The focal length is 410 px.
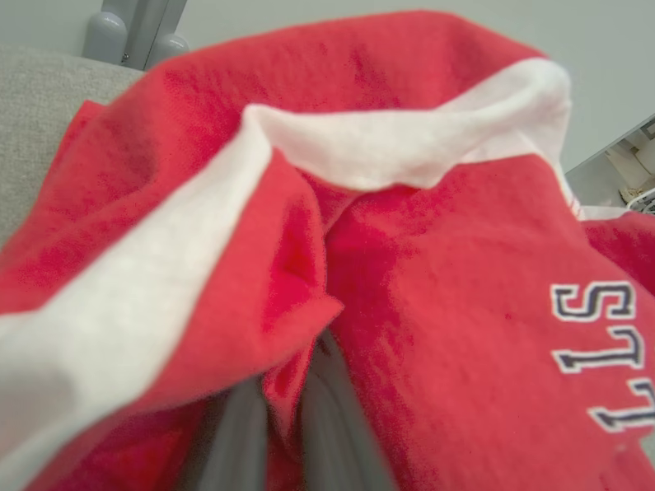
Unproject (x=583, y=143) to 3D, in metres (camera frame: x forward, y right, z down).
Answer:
(0.911, 0.528, -0.210)

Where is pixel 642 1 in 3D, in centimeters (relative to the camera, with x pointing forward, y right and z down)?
(61.0, 43.6, -34.0)

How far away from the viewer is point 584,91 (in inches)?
29.47

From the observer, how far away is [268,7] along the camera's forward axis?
0.443 metres

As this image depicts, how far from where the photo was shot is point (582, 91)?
0.747m

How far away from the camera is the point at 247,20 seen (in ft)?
1.468

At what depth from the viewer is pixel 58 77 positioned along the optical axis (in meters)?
0.165

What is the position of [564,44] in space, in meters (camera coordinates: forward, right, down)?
(0.638, 0.344, -0.293)

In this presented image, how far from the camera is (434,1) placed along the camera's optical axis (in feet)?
1.658

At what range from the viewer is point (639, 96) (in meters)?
0.818

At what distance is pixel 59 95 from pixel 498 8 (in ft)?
1.833

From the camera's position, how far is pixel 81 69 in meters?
0.179

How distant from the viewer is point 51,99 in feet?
0.503

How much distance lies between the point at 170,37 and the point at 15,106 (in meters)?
0.338
